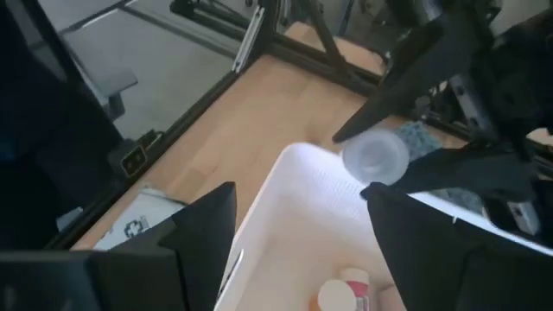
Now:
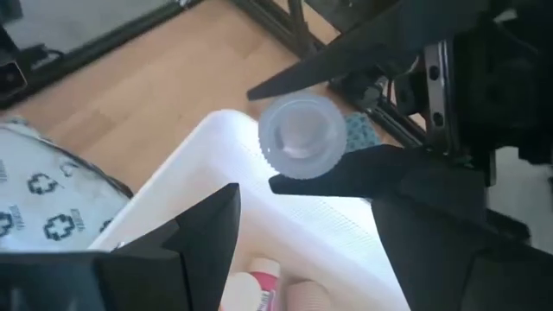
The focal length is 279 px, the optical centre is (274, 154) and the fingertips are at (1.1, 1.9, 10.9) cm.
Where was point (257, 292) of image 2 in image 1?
[353, 298]
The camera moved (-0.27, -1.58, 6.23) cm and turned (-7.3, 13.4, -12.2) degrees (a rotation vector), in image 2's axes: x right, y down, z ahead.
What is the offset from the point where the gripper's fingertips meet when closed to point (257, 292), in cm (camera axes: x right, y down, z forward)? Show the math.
In image 1: (353, 298)
Lens distortion: small
Corrected for the turn = (353, 298) rotated by (7.3, -13.4, 12.2) degrees = (258, 258)
Parallax in y = 258 - 292 = -34 px
Pixels from centre = 258 - 154 = 104 px
Depth = (focal length × move down - pixels from centre × move ahead) / parallax = (279 × (-1.58) - 104 × 6.23) / (-34) = (-440.82 - 647.92) / (-34) = -1088.74 / (-34) = 32.0 cm
Right of the camera = (x - centre x) × depth / focal length = (257 - 274) × 32.0 / 279 = -1.9 cm
Down from the camera = (y - centre y) × depth / focal length = (292 - 154) × 32.0 / 279 = 15.8 cm
From the fingertips = (right, down, depth) - fingertips = (-1.9, 15.8, 32.0) - (1.1, 1.9, 10.9) = (-3.0, 13.9, 21.1) cm
Between the fingers? no
